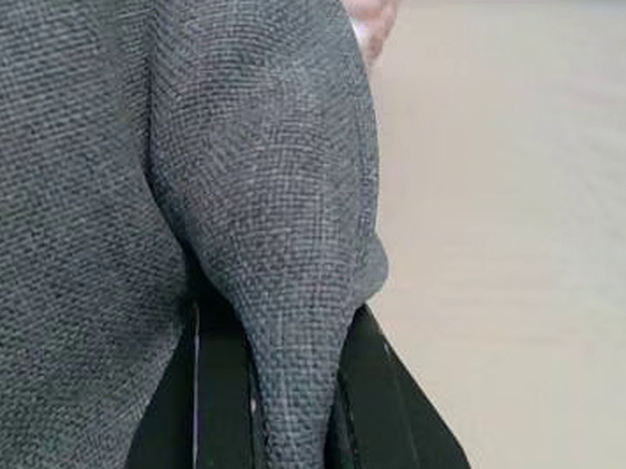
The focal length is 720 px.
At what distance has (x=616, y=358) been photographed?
0.465 m

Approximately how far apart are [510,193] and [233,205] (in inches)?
20.78

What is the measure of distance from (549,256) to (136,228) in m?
0.482

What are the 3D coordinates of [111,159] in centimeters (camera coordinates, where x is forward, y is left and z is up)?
(8.4, 2.4, 0.9)

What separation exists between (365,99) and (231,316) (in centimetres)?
4.3

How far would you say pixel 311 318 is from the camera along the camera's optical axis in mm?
78

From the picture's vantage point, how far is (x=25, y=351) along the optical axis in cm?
7.9

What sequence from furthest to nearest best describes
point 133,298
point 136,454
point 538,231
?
point 538,231 > point 133,298 > point 136,454

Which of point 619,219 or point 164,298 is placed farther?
point 619,219

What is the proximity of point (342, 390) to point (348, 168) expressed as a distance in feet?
0.102

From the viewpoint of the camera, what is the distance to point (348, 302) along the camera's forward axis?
8.2 centimetres

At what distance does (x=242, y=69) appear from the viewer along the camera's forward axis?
94 mm

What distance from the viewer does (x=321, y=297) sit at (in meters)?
0.080

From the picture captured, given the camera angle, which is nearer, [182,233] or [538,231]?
[182,233]

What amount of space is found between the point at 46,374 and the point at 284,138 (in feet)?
0.133

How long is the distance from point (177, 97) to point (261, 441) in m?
0.044

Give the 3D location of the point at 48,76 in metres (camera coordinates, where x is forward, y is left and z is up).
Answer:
(0.077, 0.029, 0.018)

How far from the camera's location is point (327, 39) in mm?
106

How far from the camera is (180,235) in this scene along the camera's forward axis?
0.093 meters

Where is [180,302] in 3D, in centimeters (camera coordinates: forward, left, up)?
(9.5, 1.8, -0.9)

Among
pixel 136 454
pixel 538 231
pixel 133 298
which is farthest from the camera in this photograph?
pixel 538 231

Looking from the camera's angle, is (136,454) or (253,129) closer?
(136,454)

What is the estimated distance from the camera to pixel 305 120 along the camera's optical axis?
9.3cm
